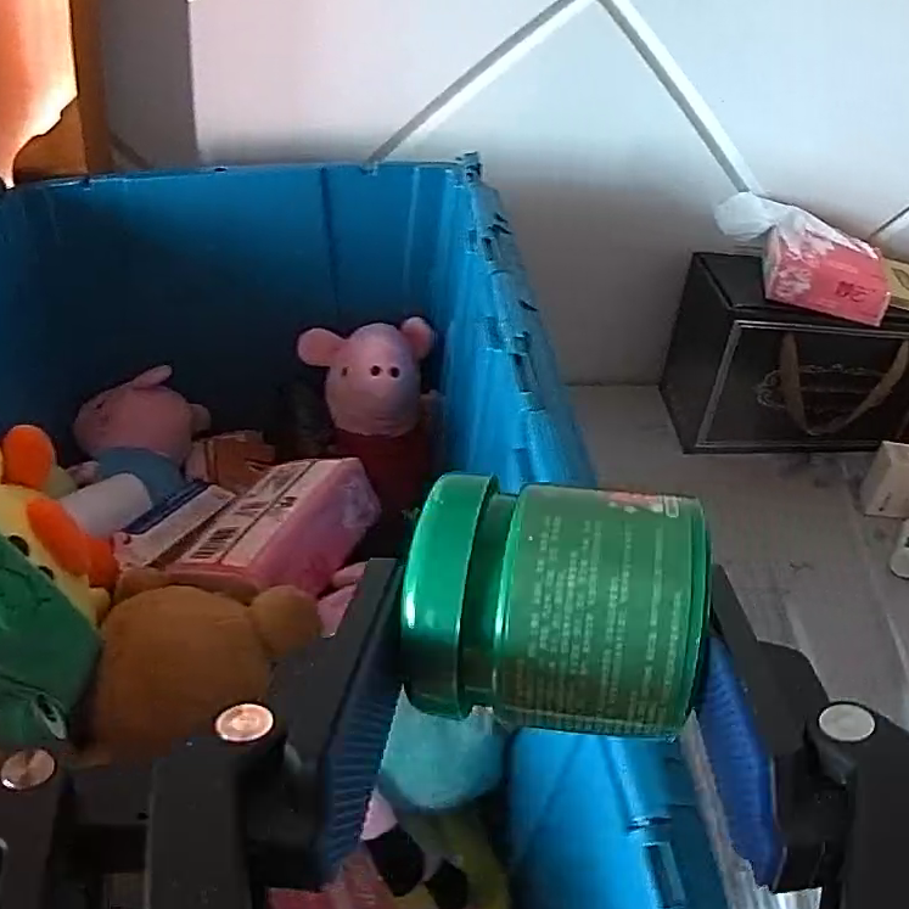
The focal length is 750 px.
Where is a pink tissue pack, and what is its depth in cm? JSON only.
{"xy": [298, 520], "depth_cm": 41.2}
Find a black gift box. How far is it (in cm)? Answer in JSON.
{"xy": [752, 376], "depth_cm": 71.5}
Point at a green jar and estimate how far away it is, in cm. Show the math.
Pixel: (555, 607)
Opposite edges: (403, 591), (706, 623)
Size in the image = sqrt((706 - 403)^2 + (623 - 591)^2) = 305 px
Actual size ≈ 4.2 cm
Depth = focal length * actual size / size in the image = 750 * 4.2 / 305 = 10.3 cm
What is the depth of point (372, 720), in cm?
9.1
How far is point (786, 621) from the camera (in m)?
0.613
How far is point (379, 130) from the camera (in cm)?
64.5
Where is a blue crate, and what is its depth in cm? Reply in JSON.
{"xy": [49, 295], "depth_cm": 52.9}
